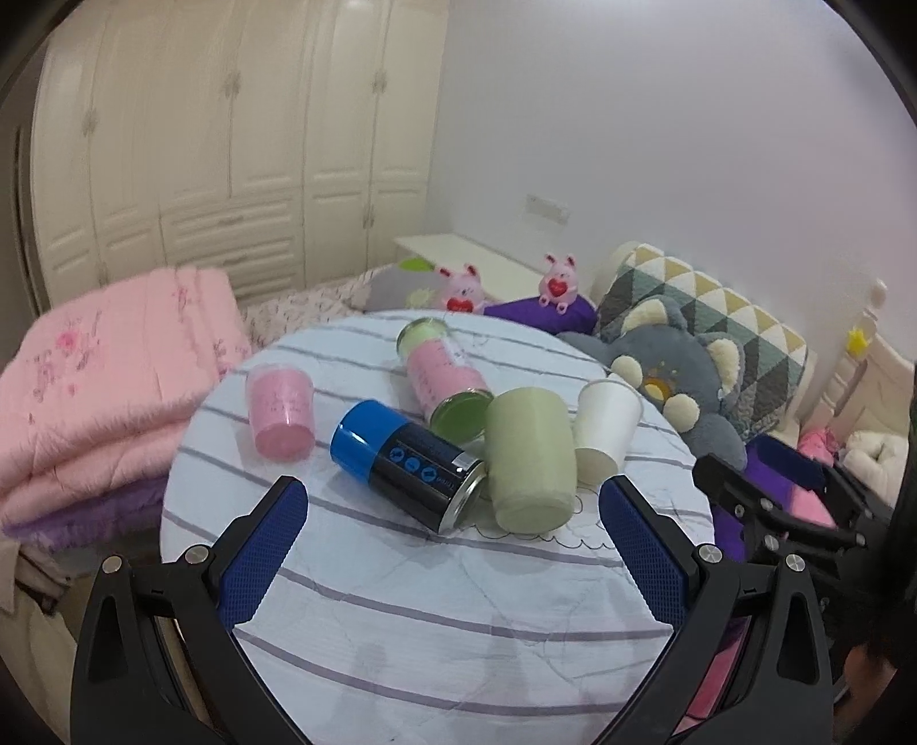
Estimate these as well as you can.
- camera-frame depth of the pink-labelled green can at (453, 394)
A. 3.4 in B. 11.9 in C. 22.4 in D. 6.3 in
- B.
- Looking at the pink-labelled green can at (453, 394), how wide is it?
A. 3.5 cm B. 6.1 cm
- B.
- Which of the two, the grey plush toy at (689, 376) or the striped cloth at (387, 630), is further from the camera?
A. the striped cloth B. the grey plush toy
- B.
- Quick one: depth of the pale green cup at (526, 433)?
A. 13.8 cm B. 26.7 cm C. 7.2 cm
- B.
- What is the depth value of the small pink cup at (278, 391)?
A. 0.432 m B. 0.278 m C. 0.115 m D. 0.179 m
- B.
